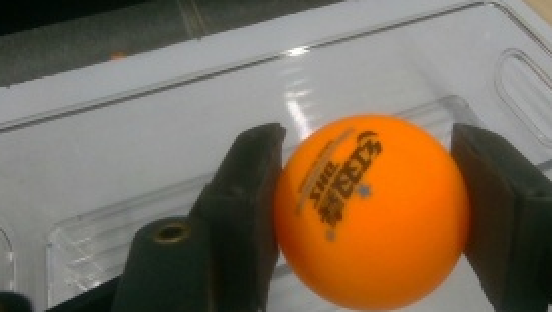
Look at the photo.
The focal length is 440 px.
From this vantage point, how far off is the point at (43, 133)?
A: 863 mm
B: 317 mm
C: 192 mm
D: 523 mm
C

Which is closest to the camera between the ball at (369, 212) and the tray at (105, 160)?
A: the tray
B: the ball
B

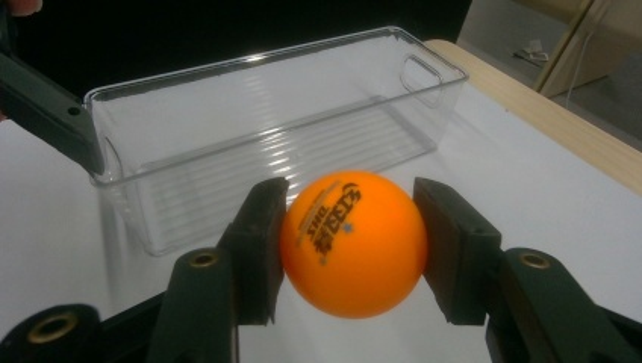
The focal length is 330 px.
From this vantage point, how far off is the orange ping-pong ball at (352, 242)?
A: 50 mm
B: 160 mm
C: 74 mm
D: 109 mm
C

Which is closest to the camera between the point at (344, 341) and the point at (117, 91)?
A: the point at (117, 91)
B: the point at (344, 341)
B

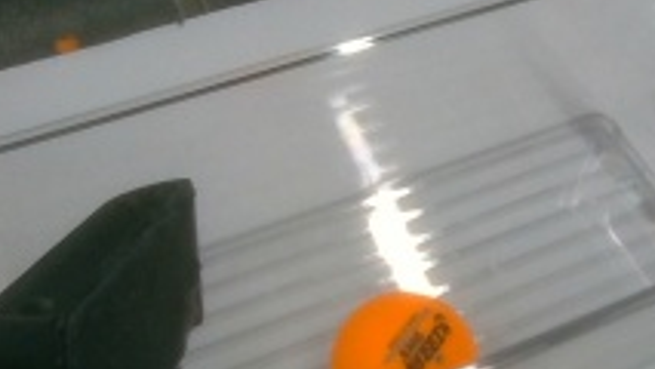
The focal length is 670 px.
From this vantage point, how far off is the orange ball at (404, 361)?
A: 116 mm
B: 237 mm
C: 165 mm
C

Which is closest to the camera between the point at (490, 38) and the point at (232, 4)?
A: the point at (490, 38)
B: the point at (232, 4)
A

